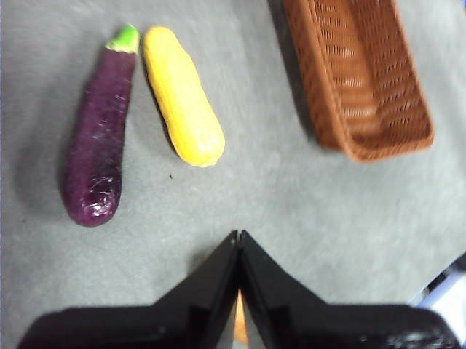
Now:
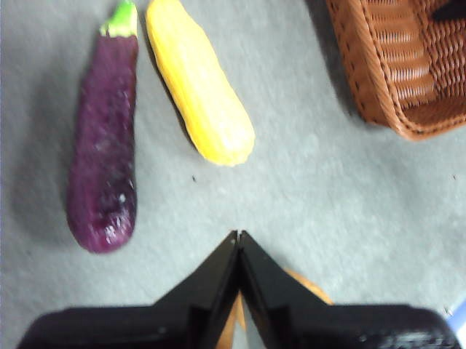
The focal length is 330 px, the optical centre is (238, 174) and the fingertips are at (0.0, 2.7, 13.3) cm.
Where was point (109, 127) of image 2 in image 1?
[106, 122]
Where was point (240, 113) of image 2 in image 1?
[215, 125]
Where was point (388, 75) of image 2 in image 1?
[339, 109]
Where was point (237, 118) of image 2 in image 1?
[212, 128]
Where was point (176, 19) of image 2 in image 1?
[169, 45]
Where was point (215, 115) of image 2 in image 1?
[194, 123]
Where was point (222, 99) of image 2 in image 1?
[200, 111]
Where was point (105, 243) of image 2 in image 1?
[92, 215]
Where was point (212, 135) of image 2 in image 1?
[189, 139]
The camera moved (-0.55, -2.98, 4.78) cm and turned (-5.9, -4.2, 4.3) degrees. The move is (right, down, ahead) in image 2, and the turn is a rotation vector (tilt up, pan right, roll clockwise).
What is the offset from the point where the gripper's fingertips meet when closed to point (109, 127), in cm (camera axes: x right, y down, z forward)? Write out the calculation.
In image 1: (106, 122)
Lens distortion: small
With the camera's turn undone = (106, 122) rotated by (5.9, 4.2, -4.3) degrees = (126, 98)
Disparity in y = 98 - 127 = -29 px
Pixels from centre = 98 - 174 = -76 px
Depth = (focal length × move down - pixels from centre × move ahead) / disparity = (330 × (-2.98) - (-76) × 4.78) / (-29) = (-983.4 - (-363.28)) / (-29) = -620.12 / (-29) = 21.4 cm
Right of the camera = (x - centre x) × depth / focal length = (109 - 238) × 21.4 / 330 = -8.4 cm
Down from the camera = (y - centre y) × depth / focal length = (127 - 174) × 21.4 / 330 = -3.0 cm
From the fingertips = (right, down, depth) - fingertips = (-8.4, -3.0, 21.4) - (0.0, 2.7, 13.3) = (-8.4, -5.7, 8.1) cm
Between the fingers? no
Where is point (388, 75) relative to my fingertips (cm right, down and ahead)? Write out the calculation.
In image 1: (339, 109)
Lens distortion: small
With the camera's turn undone = (339, 109) rotated by (5.9, 4.2, -4.3) degrees = (363, 62)
Disparity in x = 363 - 388 = -25 px
Pixels from centre = 363 - 238 = 125 px
Depth = (focal length × move right - pixels from centre × move ahead) / disparity = (330 × (-0.55) - 125 × 4.78) / (-25) = (-181.5 - 597.5) / (-25) = -779 / (-25) = 31.2 cm
Right of the camera = (x - centre x) × depth / focal length = (388 - 238) × 31.2 / 330 = 14.2 cm
Down from the camera = (y - centre y) × depth / focal length = (75 - 174) × 31.2 / 330 = -9.4 cm
From the fingertips = (right, down, depth) - fingertips = (14.2, -9.4, 31.2) - (0.0, 2.7, 13.3) = (14.2, -12.1, 17.9) cm
Between the fingers? no
